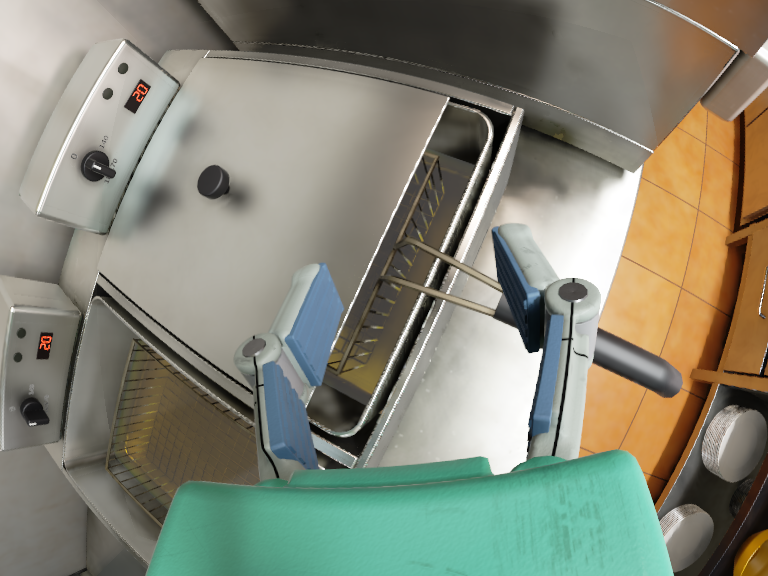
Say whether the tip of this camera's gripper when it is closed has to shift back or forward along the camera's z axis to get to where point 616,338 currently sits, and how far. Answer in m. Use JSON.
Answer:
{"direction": "forward", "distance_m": 0.062}

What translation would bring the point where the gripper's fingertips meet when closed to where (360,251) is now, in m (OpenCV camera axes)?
(-0.027, -0.024, 0.129)

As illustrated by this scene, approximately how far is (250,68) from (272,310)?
0.247 m

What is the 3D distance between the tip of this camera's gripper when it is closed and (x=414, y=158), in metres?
0.159

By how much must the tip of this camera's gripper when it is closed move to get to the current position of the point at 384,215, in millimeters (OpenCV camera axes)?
(-10, -50, 128)

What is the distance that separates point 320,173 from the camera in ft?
0.888

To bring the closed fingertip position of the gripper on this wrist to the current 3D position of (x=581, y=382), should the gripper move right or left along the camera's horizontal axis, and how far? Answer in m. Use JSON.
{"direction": "right", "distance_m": 0.032}

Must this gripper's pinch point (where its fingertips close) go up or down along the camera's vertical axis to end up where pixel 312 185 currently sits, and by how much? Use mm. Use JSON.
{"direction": "up", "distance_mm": 78}

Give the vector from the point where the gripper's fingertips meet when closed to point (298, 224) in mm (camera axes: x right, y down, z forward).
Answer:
(-75, -47, 143)

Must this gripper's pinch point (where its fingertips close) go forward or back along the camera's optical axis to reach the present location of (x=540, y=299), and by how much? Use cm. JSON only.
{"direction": "back", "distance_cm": 3.6}

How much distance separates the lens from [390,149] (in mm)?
260

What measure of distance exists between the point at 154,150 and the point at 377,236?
277 mm

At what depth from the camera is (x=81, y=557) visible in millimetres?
499

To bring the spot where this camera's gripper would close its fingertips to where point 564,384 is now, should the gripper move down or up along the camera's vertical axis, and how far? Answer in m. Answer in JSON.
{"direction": "down", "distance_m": 0.020}

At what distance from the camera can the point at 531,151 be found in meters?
0.406

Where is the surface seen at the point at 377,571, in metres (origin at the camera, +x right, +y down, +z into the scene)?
(-0.001, 0.032, 0.033)

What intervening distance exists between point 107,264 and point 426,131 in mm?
352

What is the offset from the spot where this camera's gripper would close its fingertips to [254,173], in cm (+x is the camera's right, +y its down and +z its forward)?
(-11.9, -9.5, 15.8)

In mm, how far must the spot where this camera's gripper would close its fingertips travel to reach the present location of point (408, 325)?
122

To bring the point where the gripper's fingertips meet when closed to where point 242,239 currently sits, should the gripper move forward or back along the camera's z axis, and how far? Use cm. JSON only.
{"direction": "forward", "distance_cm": 15.3}
